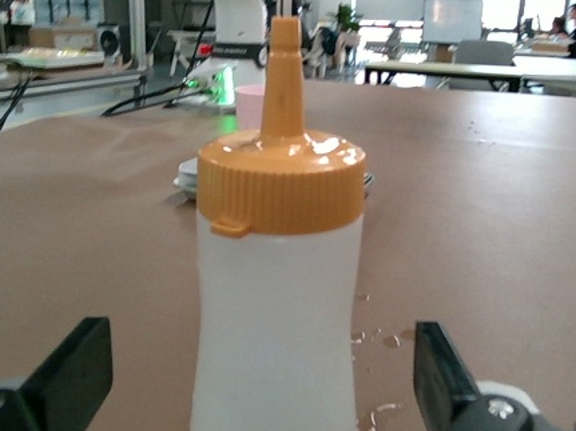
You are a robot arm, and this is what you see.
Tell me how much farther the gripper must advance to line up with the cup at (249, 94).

~40.4 cm.

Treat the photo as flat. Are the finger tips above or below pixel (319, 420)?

Above.

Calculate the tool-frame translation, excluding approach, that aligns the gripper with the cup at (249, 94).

4.2 cm to the left, then 6.6 cm up.

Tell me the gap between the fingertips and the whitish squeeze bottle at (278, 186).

~5.5 cm.

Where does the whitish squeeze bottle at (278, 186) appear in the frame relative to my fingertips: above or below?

Above.

